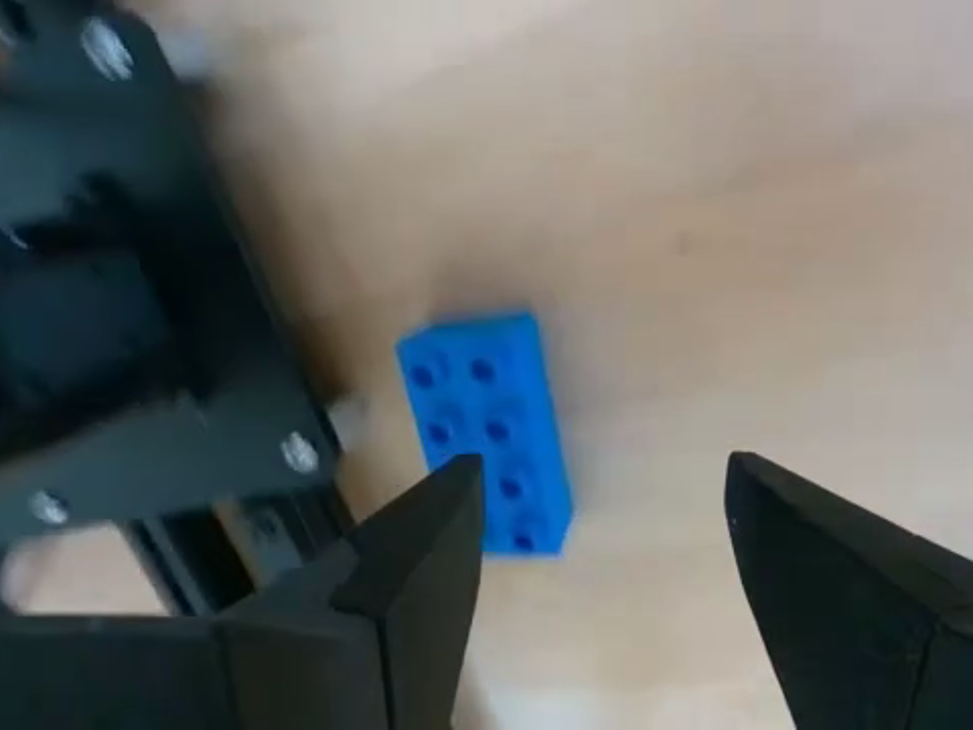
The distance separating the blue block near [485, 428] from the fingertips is 6.8 centimetres.
